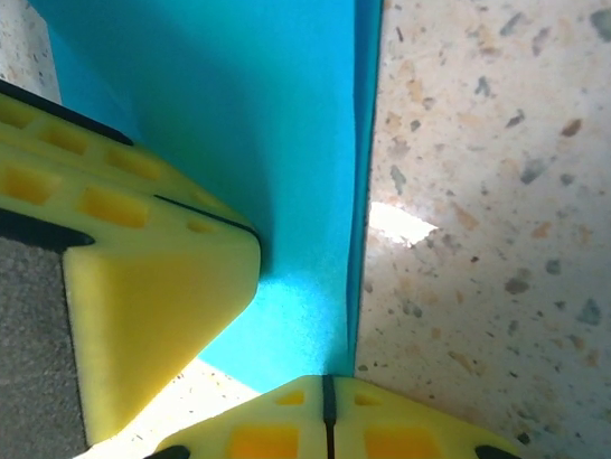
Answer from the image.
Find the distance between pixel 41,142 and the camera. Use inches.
3.0 in
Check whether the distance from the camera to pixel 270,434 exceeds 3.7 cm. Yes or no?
Yes
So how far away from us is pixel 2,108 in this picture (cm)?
8.3 cm
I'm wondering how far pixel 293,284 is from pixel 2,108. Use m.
0.063 m
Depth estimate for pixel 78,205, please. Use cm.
6.5 cm
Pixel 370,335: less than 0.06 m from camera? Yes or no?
No
